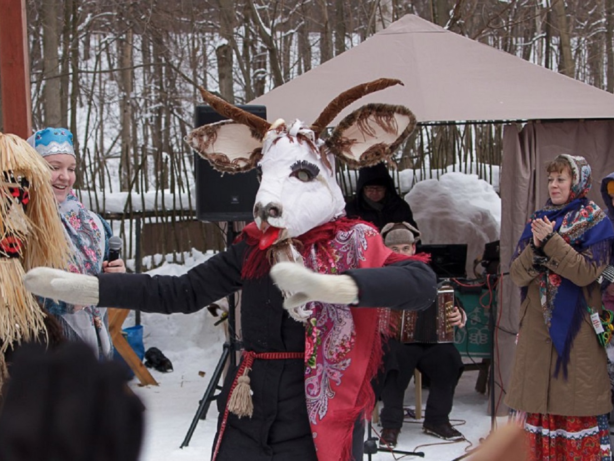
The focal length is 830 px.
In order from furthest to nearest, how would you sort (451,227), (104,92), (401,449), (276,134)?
(104,92) → (451,227) → (401,449) → (276,134)

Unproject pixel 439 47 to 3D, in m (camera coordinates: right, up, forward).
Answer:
(0.98, 1.35, 6.13)

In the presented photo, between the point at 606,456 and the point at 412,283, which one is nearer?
the point at 412,283

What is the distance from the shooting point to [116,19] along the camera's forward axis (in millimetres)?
15019

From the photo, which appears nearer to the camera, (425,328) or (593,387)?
(593,387)

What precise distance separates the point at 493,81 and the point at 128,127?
467 inches

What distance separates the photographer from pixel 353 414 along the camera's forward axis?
93.7 inches

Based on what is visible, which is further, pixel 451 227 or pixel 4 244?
pixel 451 227

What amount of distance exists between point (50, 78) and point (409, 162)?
4433 millimetres

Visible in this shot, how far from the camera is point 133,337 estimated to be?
7048 mm

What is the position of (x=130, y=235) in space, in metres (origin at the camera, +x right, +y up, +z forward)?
(-1.75, -0.05, 8.16)

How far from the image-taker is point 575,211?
4380mm

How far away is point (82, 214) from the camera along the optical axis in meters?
3.14

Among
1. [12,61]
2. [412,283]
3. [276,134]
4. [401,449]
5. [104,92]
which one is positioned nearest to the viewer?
[412,283]

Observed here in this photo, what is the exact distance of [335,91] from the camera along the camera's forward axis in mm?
5981

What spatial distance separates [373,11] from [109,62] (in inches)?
388

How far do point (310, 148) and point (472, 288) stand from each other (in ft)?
12.7

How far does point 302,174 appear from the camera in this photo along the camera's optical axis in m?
2.47

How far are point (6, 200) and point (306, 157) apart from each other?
94 cm

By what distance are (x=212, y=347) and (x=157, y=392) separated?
113 centimetres

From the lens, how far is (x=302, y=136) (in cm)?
253

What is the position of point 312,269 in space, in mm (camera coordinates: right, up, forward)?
(16, -112, 2398)

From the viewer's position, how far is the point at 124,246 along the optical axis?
332 inches
